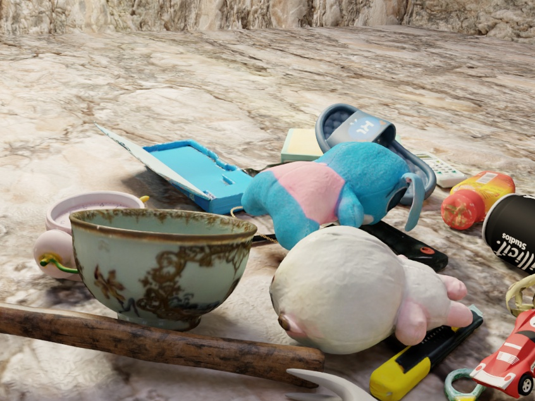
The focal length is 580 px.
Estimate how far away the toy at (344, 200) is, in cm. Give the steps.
Edges: (243, 209), (422, 180)
Actual size ≈ 21.0 cm
Apparent size = √((422 − 243)² + (209 − 180)²) = 181 px
Depth = focal length × actual size / apparent size = 580 × 21.0 / 181 = 67.3 cm
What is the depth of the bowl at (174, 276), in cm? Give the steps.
Edges: (69, 215), (257, 230)
Actual size ≈ 16.6 cm
Apparent size = √((257 − 69)² + (230 − 215)²) = 189 px
Depth = focal length × actual size / apparent size = 580 × 16.6 / 189 = 50.9 cm
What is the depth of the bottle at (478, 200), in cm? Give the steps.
Edges: (446, 224), (503, 173)
Actual size ≈ 10.3 cm
Apparent size = √((503 − 446)² + (224 − 173)²) = 76 px
Depth = focal length × actual size / apparent size = 580 × 10.3 / 76 = 78.6 cm
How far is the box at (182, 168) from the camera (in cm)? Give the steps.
Edges: (97, 124), (236, 207)
Actual size ≈ 22.9 cm
Apparent size = √((236 − 97)² + (207 − 124)²) = 162 px
Depth = focal length × actual size / apparent size = 580 × 22.9 / 162 = 82.0 cm
